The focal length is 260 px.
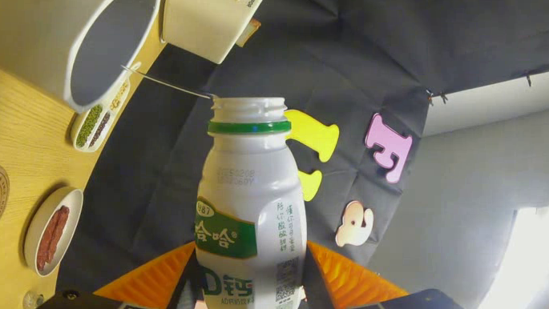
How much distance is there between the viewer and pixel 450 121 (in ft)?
7.202

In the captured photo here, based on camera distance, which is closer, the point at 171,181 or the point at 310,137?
the point at 171,181

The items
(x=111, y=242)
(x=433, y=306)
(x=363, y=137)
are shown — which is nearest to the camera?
(x=433, y=306)

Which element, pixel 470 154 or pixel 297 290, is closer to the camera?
pixel 297 290

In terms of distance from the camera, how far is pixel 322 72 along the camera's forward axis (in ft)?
3.782

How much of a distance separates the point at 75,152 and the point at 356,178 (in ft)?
3.715

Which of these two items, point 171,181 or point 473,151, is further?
point 473,151

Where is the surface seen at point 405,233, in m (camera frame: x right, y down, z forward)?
(1.198, 0.833, 2.095)

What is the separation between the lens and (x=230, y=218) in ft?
0.335

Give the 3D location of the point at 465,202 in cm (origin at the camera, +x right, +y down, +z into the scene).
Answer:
(171.4, 51.9, 186.2)

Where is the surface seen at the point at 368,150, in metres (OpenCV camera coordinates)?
(0.476, -0.017, 1.275)

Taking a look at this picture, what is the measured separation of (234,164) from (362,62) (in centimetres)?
139.6

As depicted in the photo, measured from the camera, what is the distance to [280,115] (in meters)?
0.111

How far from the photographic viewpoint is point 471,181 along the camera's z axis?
1.920m

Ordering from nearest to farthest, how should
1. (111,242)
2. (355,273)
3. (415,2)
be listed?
(355,273) < (111,242) < (415,2)

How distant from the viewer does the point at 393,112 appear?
55.38 inches

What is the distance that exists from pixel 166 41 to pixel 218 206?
625mm

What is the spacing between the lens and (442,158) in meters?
2.280

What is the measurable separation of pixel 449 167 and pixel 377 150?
4.814 feet

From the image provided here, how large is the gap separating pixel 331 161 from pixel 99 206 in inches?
36.56

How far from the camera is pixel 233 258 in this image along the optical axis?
0.342 feet

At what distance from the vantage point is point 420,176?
233.8 centimetres

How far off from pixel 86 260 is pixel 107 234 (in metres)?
0.139
